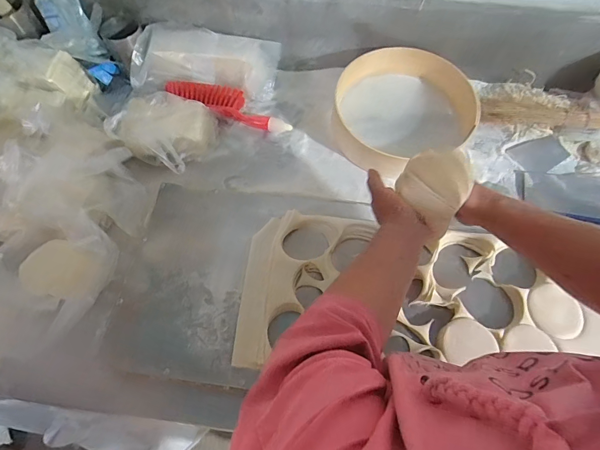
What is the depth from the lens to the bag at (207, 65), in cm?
83.4
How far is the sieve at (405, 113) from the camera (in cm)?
79.1
